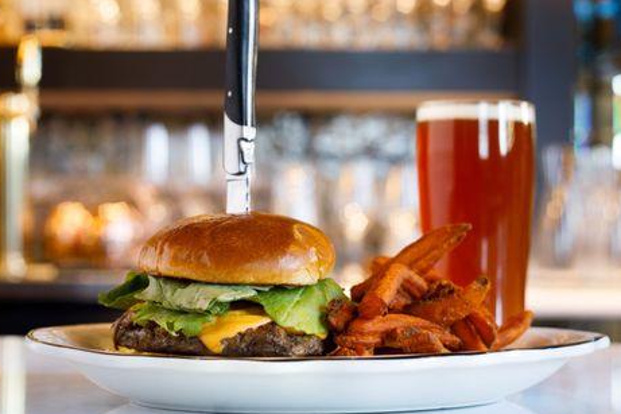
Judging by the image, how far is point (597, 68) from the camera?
3347mm

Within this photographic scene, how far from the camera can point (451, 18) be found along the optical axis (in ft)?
10.5

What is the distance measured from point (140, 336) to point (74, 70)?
7.70 feet

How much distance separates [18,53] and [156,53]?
1.11 ft

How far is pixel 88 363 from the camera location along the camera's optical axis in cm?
71

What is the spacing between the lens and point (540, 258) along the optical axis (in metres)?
2.89

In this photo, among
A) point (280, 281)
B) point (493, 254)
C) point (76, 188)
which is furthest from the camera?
point (76, 188)

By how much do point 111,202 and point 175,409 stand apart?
8.13 ft

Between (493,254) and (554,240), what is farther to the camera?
(554,240)

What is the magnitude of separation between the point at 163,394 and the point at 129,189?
2.63 m

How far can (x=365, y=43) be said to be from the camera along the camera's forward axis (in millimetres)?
3203

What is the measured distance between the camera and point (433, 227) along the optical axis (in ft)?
3.49

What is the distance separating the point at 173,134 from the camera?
335 centimetres

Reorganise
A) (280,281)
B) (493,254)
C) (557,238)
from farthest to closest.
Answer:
(557,238), (493,254), (280,281)

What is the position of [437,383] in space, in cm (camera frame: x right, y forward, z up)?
(7, 71, -10)

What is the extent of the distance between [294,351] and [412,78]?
7.70 feet

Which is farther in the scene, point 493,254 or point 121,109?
point 121,109

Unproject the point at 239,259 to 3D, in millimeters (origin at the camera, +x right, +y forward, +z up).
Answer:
(-43, 754, -32)

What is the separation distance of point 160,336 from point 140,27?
2.49 metres

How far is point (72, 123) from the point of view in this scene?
3.37 m

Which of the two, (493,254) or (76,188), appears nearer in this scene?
(493,254)

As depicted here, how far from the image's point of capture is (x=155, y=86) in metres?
3.04

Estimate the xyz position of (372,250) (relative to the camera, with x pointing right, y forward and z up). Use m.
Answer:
(0.16, 3.23, -0.11)
